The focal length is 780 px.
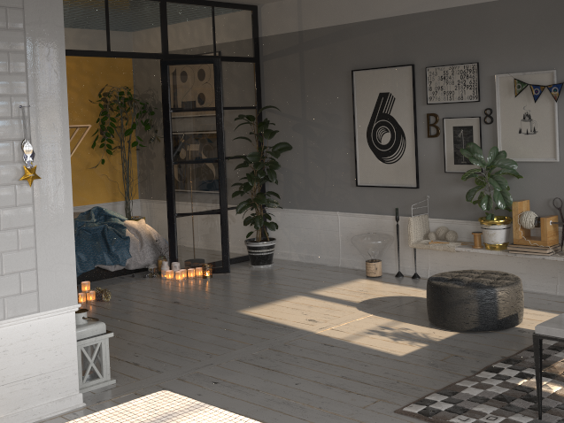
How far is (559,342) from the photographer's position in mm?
5303

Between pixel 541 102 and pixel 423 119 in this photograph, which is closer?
pixel 541 102

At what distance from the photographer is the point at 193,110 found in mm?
8339

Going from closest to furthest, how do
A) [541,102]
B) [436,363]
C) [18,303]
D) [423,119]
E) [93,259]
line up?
[18,303], [436,363], [541,102], [423,119], [93,259]

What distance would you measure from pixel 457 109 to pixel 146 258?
3.72 metres

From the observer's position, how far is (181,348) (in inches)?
229

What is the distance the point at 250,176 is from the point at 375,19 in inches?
85.0

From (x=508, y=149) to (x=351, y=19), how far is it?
7.53 ft

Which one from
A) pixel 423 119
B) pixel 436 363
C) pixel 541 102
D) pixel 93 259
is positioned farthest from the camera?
pixel 93 259

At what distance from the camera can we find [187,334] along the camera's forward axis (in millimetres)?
6181

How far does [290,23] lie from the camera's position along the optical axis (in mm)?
8782

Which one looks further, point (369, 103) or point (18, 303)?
point (369, 103)

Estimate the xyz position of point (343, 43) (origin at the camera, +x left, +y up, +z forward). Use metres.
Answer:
(-0.65, 1.79, 8.25)

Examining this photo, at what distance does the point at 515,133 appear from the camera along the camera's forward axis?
687 cm

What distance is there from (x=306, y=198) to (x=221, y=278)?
137 cm

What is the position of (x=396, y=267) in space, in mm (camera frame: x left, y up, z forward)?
(-1172, -573, 8059)

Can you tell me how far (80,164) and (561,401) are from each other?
7837 mm

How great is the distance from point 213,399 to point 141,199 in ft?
22.6

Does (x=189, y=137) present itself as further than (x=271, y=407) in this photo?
Yes

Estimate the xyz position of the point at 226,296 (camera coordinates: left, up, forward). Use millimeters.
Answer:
(516, -781, 7449)

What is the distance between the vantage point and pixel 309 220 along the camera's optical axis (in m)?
8.92

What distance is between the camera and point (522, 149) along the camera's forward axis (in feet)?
22.5

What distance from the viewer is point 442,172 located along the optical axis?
24.7ft
